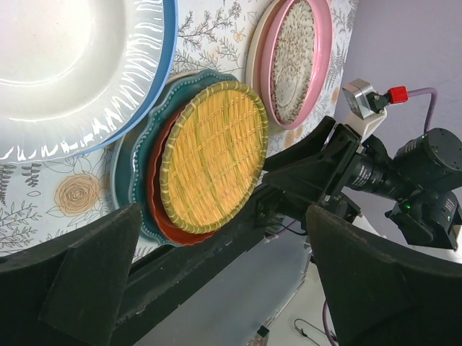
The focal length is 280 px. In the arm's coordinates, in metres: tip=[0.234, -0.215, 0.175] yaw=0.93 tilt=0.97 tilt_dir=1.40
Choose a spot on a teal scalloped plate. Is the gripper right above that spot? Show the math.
Teal scalloped plate: at (132, 151)
Going straight down, the gripper lands at: (96, 153)
Gap right in the image ~ 0.035 m
Gap up in the image ~ -0.011 m
Image right, in the arm's axes = (cos(yaw), sin(yaw)) = (cos(0.93), sin(0.93)) = (0.598, 0.802)
Image up, in the arm's axes = (-sin(yaw), cos(yaw)) = (-0.802, 0.598)
Move = gap right * image right + gap up * image up = 0.035 * (0.598, 0.802) + (-0.011) * (-0.802, 0.598) = (0.030, 0.021) m
New position = tip + move = (0.234, -0.215) + (0.030, 0.021) = (0.264, -0.194) m
Distance to move = sqrt(0.030**2 + 0.021**2) = 0.037 m
Lined up (within 0.02 m)? 0.037 >= 0.02, so no
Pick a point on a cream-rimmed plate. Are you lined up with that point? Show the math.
Cream-rimmed plate: at (81, 61)
Going straight down, the gripper lands at: (96, 153)
Gap right in the image ~ 0.019 m, ignoring height (the point only appears left of the landing spot because of the viewpoint)
Gap up in the image ~ 0.062 m
Image right, in the arm's axes = (cos(yaw), sin(yaw)) = (cos(0.93), sin(0.93)) = (0.598, 0.802)
Image up, in the arm's axes = (-sin(yaw), cos(yaw)) = (-0.802, 0.598)
Move = gap right * image right + gap up * image up = 0.019 * (0.598, 0.802) + 0.062 * (-0.802, 0.598) = (-0.038, 0.052) m
New position = tip + move = (0.234, -0.215) + (-0.038, 0.052) = (0.196, -0.163) m
Distance to move = sqrt((-0.038)**2 + 0.052**2) = 0.064 m
Lined up (within 0.02 m)? 0.064 >= 0.02, so no
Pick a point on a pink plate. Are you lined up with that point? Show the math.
Pink plate: at (316, 77)
Going straight down, the gripper lands at: (96, 153)
Gap right in the image ~ 0.399 m
Gap up in the image ~ 0.007 m
Image right, in the arm's axes = (cos(yaw), sin(yaw)) = (cos(0.93), sin(0.93)) = (0.598, 0.802)
Image up, in the arm's axes = (-sin(yaw), cos(yaw)) = (-0.802, 0.598)
Move = gap right * image right + gap up * image up = 0.399 * (0.598, 0.802) + 0.007 * (-0.802, 0.598) = (0.233, 0.324) m
New position = tip + move = (0.234, -0.215) + (0.233, 0.324) = (0.467, 0.109) m
Distance to move = sqrt(0.233**2 + 0.324**2) = 0.399 m
Lined up (within 0.02 m)? 0.399 >= 0.02, so no
